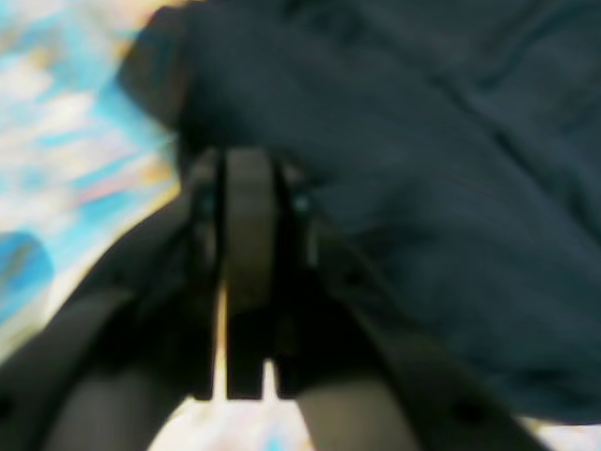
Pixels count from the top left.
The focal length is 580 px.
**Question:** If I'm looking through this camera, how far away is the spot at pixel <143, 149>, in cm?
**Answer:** Roughly 21.6 centimeters.

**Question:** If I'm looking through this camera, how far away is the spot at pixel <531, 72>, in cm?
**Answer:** Roughly 35.3 centimeters.

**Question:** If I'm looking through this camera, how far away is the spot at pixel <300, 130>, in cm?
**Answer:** Roughly 25.8 centimeters.

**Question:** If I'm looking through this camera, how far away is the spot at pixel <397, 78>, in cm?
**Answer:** Roughly 29.3 centimeters.

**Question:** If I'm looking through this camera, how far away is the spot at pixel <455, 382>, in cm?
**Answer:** Roughly 7.0 centimeters.

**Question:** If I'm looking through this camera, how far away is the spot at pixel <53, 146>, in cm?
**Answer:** Roughly 19.7 centimeters.

